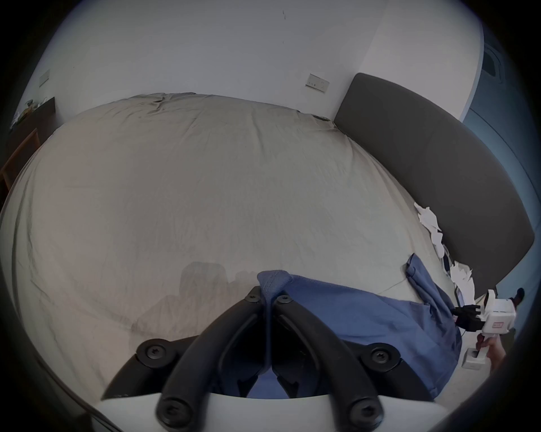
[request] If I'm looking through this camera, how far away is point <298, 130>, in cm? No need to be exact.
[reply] 61 cm
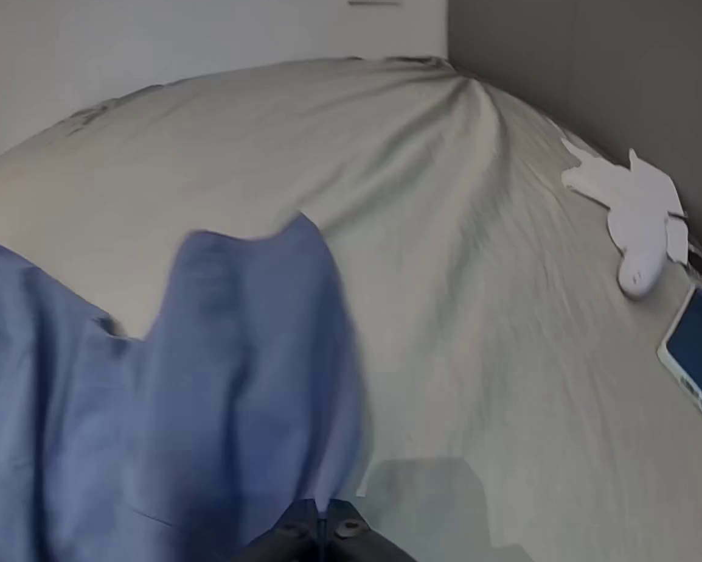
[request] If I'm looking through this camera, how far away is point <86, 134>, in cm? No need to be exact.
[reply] 66 cm
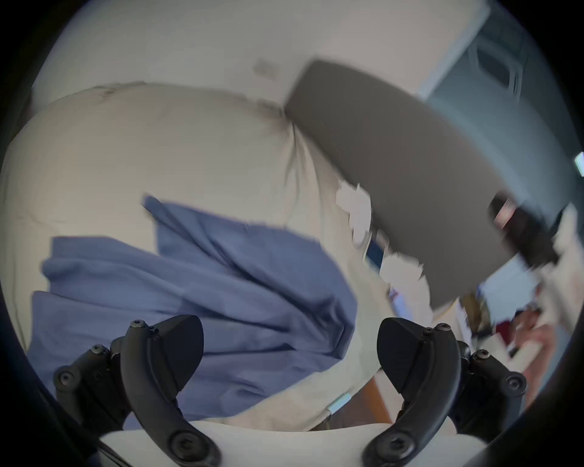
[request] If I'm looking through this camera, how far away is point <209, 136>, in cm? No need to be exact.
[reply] 43 cm
